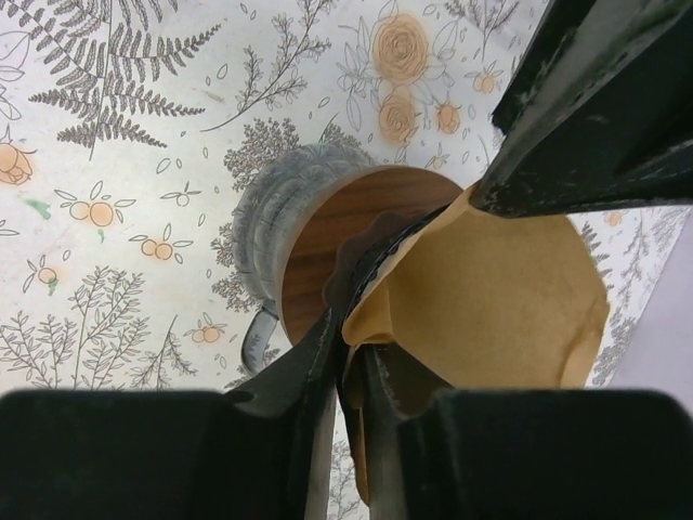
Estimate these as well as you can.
- camera-to-spot at 96,298 distance: 235mm
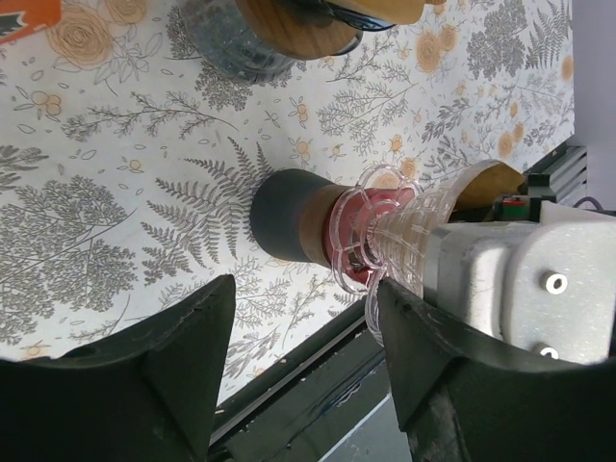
- camera-to-spot at 16,152 distance: 250mm
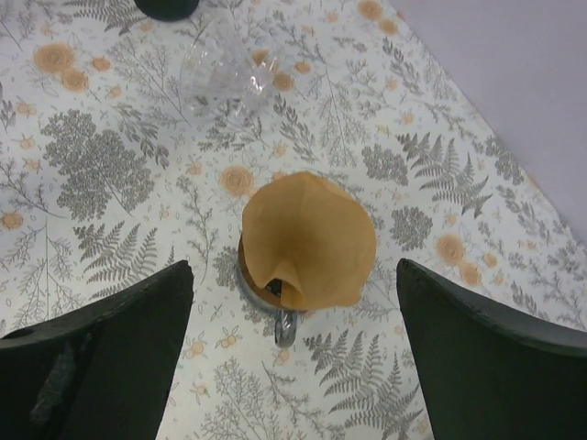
- camera-to-spot at 293,55 distance: 509mm
